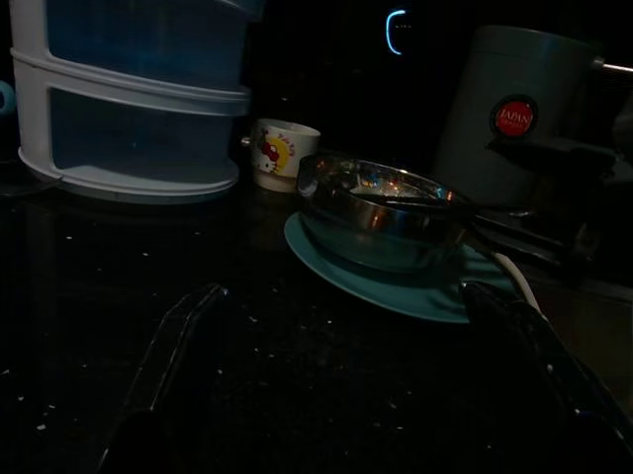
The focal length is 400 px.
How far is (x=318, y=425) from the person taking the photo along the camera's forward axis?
0.201 meters

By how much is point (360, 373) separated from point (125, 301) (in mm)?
156

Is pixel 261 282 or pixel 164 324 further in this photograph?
pixel 261 282

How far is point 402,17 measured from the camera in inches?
21.78

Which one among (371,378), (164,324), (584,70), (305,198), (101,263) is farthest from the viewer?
(584,70)

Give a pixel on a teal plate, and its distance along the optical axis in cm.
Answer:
(397,286), 35.4 cm

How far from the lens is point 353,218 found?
318mm

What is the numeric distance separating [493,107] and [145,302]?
0.401 metres

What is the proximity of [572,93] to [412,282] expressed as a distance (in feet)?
0.935

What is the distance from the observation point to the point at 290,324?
274 millimetres

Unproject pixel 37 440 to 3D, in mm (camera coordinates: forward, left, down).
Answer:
(165, 117, 86)

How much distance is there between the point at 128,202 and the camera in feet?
1.287

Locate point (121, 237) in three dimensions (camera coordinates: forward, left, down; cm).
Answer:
(33.2, 16.6, 0.4)

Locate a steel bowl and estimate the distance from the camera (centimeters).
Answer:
[382, 212], 30.7 centimeters

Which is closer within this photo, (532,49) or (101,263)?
(101,263)

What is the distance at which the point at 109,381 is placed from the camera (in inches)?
7.81

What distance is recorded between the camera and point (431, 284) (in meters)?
0.373

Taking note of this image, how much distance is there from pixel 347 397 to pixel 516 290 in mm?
218

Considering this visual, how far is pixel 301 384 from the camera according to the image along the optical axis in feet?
0.733
